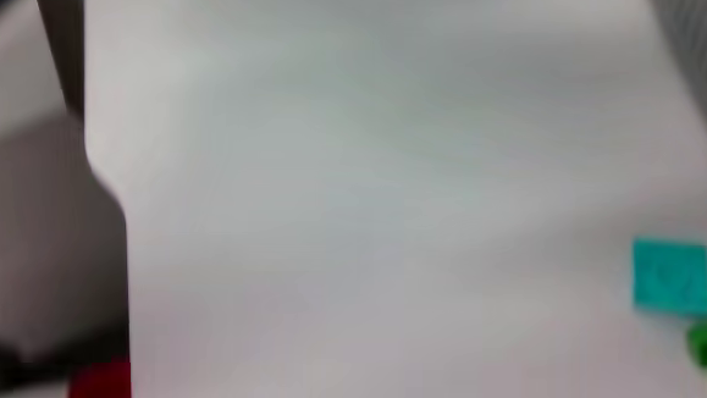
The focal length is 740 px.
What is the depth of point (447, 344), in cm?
34.7
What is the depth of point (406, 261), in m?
0.37
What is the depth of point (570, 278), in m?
0.35
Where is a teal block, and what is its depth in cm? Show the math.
Position in the image: (670, 275)
Edges: (672, 241), (672, 314)
Size in pixels = 314 - 241 = 73 px
Actual size ≈ 3.3 cm
Depth = focal length × actual size / size in pixels = 740 × 3.3 / 73 = 33.5 cm
